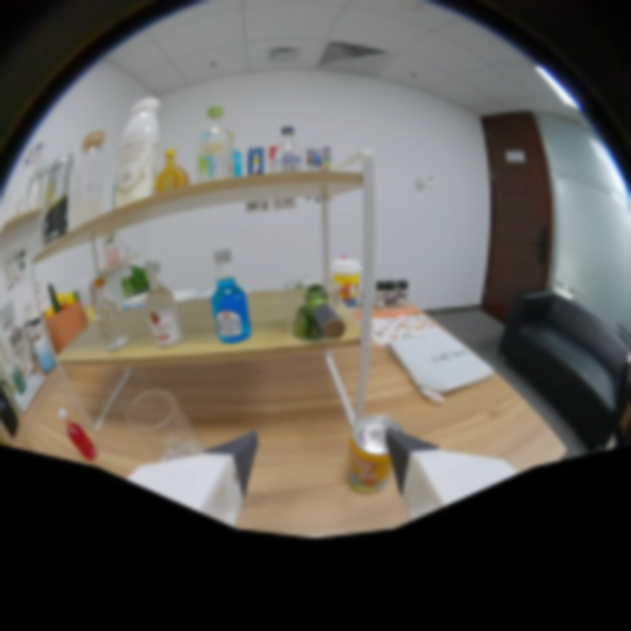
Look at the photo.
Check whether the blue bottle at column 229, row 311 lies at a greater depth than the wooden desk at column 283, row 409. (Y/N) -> N.
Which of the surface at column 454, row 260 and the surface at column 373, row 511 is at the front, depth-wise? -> The surface at column 373, row 511.
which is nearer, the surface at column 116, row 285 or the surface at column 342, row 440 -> The surface at column 342, row 440.
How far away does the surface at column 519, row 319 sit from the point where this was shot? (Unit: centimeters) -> 131.8 centimeters.
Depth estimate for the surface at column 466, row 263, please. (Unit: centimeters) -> 236.2 centimeters.
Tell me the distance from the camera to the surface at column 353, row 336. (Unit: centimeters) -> 26.8 centimeters.
